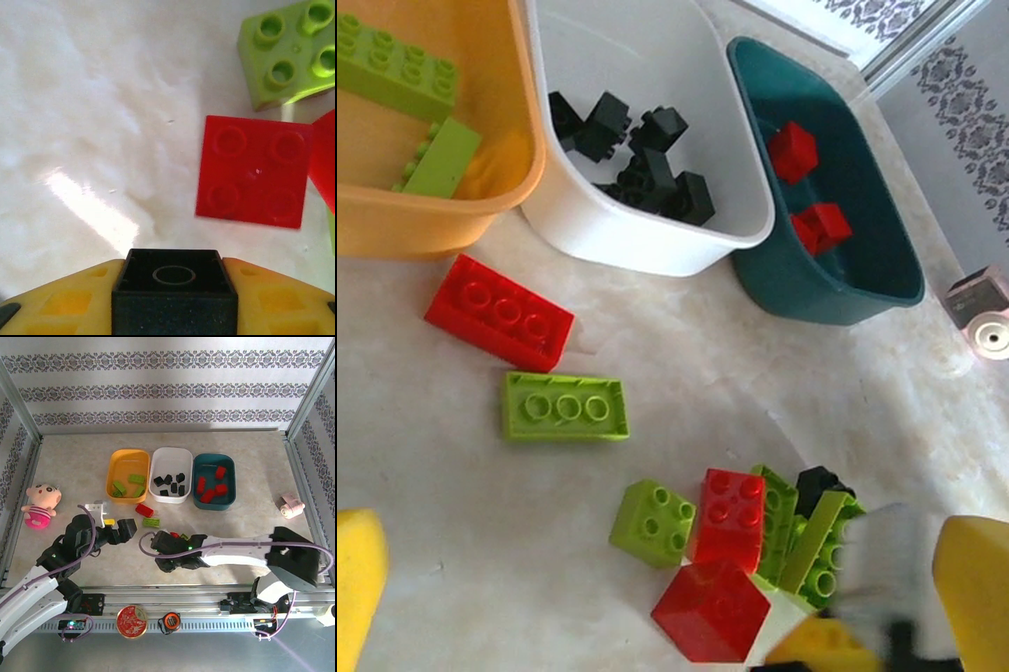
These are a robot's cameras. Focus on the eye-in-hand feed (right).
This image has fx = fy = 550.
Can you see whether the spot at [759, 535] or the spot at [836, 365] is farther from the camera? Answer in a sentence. That's the spot at [836, 365].
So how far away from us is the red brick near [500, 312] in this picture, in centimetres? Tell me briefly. 26.3 cm or so.
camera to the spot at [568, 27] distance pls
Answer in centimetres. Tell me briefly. About 41.7 cm.
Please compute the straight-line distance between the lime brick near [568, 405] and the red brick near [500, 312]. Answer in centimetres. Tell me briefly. About 5.7 cm.
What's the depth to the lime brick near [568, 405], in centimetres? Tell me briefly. 27.4 cm, roughly.
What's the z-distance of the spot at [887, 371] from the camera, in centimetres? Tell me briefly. 48.7 cm from the camera.
